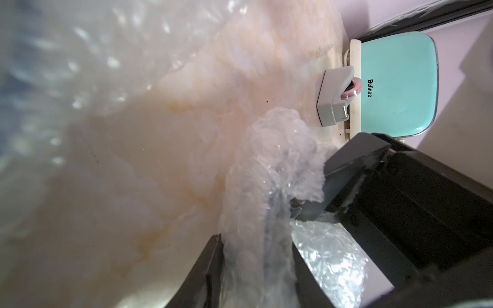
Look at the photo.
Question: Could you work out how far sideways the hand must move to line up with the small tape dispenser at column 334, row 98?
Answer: Right: 15cm

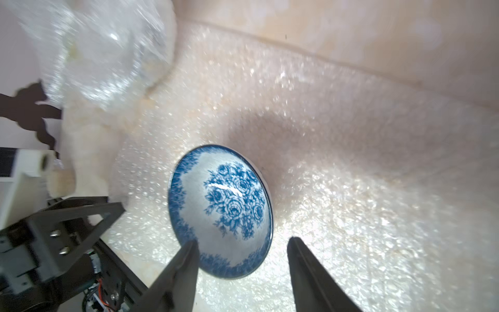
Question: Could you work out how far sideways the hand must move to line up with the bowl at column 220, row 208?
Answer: Left: 3cm

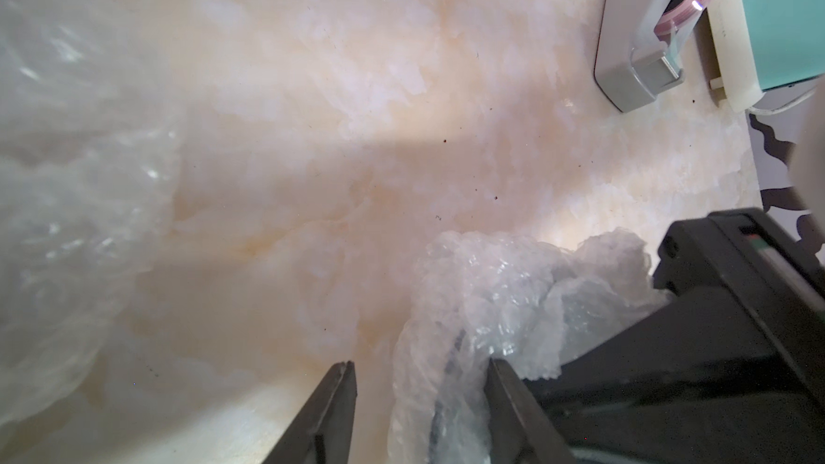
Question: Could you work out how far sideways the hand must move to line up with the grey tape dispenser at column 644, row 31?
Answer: Right: 17cm

